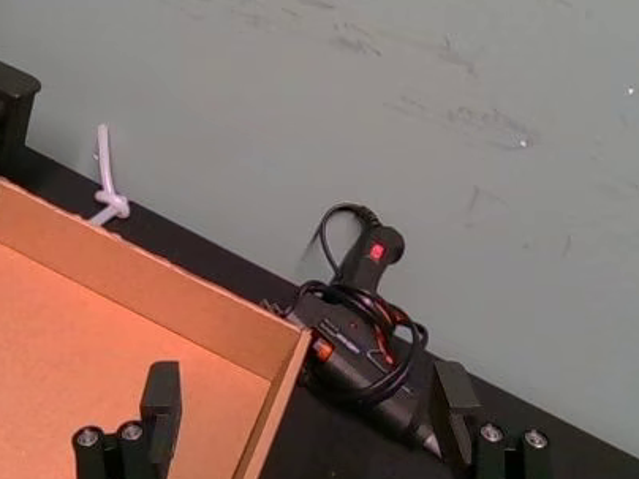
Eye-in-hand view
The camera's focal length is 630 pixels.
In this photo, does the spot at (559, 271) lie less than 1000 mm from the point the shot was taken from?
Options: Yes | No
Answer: Yes
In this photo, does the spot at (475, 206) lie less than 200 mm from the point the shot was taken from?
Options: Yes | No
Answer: No
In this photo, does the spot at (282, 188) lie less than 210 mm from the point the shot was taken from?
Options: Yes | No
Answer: No
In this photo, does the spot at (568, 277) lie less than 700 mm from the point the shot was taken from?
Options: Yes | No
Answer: Yes
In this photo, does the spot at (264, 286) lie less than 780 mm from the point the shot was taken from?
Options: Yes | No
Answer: Yes
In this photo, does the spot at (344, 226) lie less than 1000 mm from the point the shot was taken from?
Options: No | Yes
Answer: Yes
